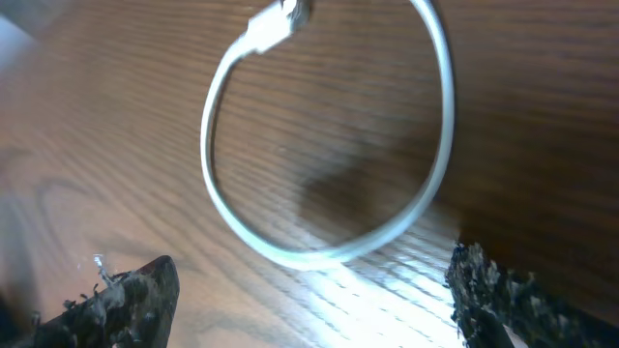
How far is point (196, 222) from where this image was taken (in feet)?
0.526

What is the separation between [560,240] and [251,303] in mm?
119

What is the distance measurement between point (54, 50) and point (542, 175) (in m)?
0.304

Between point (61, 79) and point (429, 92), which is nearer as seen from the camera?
point (429, 92)

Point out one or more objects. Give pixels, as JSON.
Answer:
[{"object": "white cable", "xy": [327, 258]}]

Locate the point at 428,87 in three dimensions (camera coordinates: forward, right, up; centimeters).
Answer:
(9.6, 3.8, 2.6)

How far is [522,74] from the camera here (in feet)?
0.275

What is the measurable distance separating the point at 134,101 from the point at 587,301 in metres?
0.212

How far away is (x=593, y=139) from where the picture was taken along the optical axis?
0.254 feet

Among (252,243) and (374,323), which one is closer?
(374,323)

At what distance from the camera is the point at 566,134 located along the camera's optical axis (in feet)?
0.262

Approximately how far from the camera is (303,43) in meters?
0.119

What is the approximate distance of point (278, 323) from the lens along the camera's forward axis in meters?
0.137

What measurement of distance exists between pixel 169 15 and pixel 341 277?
15.1 centimetres

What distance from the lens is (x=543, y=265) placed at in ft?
0.278

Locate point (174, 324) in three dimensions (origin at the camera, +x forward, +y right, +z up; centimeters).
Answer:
(17.8, -7.6, -8.7)

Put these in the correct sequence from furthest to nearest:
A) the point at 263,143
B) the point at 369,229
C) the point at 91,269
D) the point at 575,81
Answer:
the point at 91,269, the point at 263,143, the point at 369,229, the point at 575,81

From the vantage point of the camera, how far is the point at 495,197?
0.089 meters
